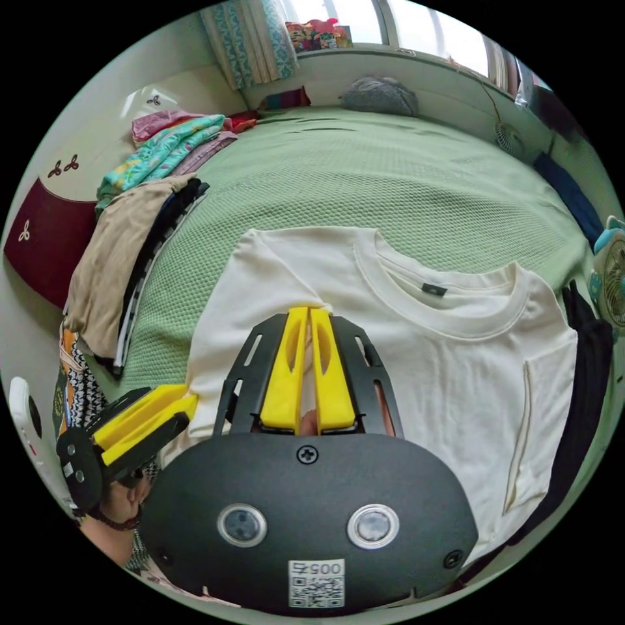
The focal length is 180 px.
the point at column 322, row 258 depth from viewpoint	17.3cm.
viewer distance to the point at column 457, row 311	12.2cm.
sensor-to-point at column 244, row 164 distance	31.4cm.
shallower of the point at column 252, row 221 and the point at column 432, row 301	The point at column 432, row 301.
